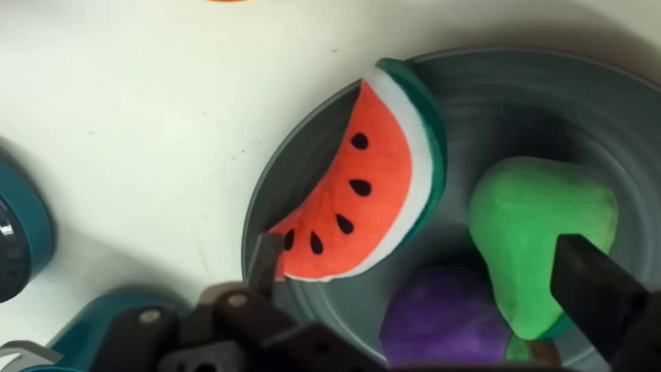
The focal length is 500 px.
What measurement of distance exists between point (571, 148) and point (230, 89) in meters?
0.174

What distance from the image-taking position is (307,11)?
24.3 cm

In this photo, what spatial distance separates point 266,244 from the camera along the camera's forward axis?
14.4 centimetres

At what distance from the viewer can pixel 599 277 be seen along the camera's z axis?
0.134m

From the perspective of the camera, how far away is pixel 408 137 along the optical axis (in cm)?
20.0

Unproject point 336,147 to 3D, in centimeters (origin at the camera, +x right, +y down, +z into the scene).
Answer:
(0.3, -1.9, 25.1)

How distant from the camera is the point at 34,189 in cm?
31.5

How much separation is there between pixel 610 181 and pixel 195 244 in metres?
0.235

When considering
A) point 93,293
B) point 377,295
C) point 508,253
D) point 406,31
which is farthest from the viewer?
point 93,293

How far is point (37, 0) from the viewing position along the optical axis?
262 millimetres

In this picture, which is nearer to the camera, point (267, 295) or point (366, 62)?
point (267, 295)

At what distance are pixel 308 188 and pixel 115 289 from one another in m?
0.173

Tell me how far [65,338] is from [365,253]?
196mm

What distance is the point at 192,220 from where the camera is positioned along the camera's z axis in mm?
307

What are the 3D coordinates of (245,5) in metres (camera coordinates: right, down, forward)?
(-0.042, -0.089, 0.246)

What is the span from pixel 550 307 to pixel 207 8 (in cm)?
20.8

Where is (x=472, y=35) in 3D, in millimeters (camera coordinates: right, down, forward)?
(66, -70, 236)

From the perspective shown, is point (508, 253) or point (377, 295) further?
point (377, 295)

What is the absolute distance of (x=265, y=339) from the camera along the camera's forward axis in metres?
0.096

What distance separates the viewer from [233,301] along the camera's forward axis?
0.374 feet

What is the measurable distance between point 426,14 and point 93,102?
0.621 ft

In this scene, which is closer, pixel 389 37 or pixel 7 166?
pixel 389 37

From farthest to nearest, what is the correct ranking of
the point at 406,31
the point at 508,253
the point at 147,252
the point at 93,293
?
the point at 93,293
the point at 147,252
the point at 406,31
the point at 508,253
